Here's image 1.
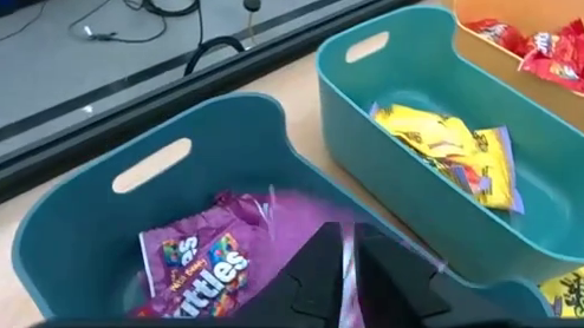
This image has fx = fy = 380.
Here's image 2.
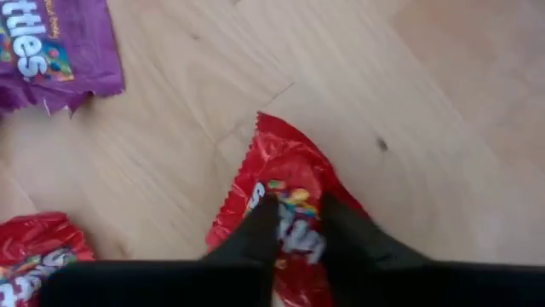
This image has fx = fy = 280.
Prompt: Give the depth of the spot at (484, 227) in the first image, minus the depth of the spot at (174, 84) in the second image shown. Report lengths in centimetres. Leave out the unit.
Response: 6.8

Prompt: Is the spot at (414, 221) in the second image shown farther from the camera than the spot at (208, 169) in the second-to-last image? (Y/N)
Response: N.

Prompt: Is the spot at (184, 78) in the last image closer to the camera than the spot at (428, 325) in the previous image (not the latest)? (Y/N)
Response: N.

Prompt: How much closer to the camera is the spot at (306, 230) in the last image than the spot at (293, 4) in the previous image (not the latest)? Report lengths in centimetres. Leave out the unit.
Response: 203.2

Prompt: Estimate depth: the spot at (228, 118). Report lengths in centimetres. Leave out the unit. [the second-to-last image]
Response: 22.4

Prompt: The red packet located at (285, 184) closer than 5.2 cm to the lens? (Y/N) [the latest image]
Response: N.

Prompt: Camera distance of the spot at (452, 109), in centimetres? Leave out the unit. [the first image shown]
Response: 32.2

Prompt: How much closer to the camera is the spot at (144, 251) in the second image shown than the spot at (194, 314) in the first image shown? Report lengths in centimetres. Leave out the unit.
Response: 6.8

